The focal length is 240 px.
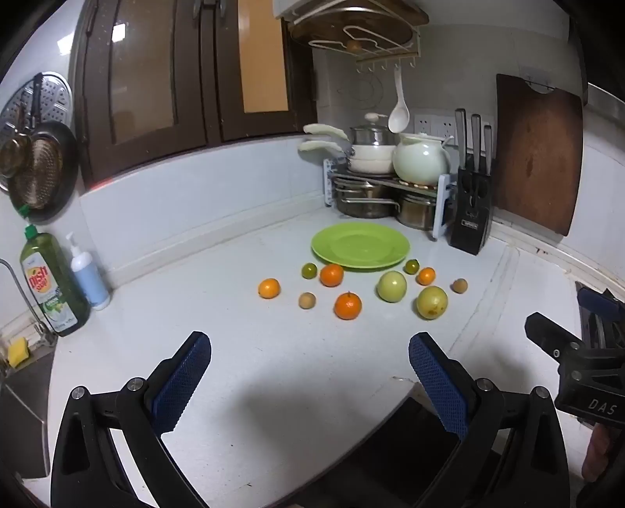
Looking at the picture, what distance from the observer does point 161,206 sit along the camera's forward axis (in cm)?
48.7

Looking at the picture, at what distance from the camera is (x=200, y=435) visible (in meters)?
0.194

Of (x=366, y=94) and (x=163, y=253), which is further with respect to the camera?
(x=366, y=94)

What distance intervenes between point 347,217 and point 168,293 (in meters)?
0.529

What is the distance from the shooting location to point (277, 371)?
276 mm

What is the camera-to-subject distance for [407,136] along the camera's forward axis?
1.557ft

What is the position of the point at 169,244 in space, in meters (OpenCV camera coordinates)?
(-0.355, -0.053, 0.532)

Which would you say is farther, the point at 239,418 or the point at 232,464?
the point at 239,418

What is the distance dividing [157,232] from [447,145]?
84.2 centimetres

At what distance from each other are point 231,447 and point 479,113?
2.820 ft

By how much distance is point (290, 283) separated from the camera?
0.437 metres

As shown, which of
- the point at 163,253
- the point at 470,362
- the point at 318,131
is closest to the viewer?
the point at 470,362

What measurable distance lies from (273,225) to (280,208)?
0.055 metres

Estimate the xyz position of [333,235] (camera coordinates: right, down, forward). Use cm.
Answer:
(5.6, -7.3, 58.1)

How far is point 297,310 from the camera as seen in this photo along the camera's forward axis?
1.220 feet

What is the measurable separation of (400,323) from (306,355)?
0.478 feet

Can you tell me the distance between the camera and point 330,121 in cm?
70.8

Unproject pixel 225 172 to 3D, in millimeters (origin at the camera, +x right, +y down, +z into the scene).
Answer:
(-218, -239, 562)

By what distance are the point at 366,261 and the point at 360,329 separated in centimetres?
18.4

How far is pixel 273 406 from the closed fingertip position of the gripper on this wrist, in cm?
16.5

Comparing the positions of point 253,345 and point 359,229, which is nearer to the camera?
point 253,345

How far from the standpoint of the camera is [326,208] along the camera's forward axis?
80.0 centimetres

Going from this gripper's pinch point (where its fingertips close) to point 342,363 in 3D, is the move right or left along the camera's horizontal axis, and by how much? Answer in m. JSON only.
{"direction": "right", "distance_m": 0.040}

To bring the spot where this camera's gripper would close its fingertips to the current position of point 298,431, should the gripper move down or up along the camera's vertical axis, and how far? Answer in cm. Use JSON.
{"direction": "down", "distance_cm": 13.7}

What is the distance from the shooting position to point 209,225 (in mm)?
589

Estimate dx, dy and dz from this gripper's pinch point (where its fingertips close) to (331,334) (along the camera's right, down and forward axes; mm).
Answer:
(29, 62, 195)

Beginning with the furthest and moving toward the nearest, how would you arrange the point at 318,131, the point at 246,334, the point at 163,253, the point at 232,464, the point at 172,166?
the point at 318,131 > the point at 163,253 > the point at 172,166 > the point at 246,334 > the point at 232,464
